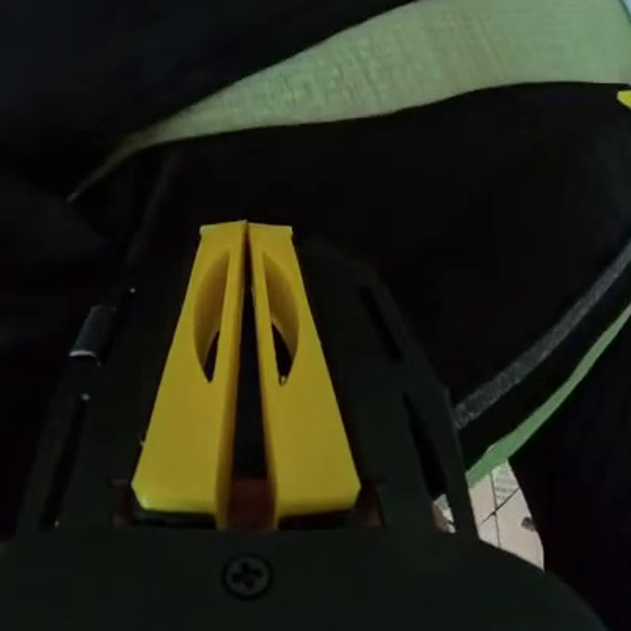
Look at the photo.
depth to pixel [586, 440] ... 38.7 cm.
deeper of pixel [21, 41] and pixel [583, 262] ... Pixel [583, 262].
farther of pixel [302, 135] and pixel [448, 38] ... Pixel [448, 38].
pixel [396, 228] depth estimate ... 24.4 cm.
viewer distance to pixel [386, 187] ... 24.2 cm.
dist pixel [386, 187] to pixel [21, 41] ... 20.7 cm.
distance pixel [586, 440] to pixel [302, 135] ... 38.7 cm.
